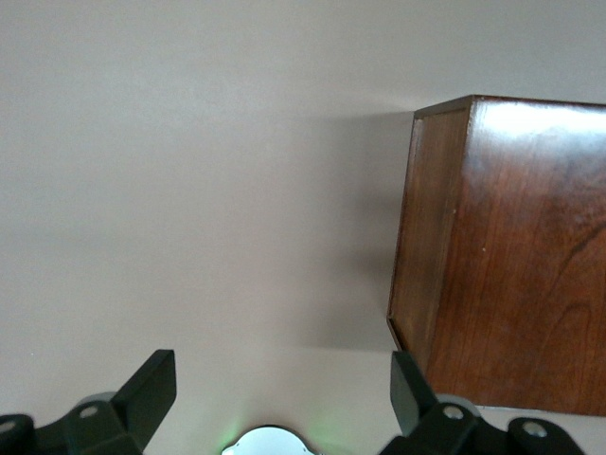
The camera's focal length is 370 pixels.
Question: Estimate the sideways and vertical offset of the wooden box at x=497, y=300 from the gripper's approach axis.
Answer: Right by 21.7 centimetres, down by 3.3 centimetres.

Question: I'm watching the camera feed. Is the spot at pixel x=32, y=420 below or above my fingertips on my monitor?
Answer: Below.

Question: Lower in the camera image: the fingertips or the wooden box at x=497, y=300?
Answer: The fingertips.

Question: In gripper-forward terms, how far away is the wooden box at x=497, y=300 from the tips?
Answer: ~22.9 centimetres.

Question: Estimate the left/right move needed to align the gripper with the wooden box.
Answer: Right by 21.7 centimetres.

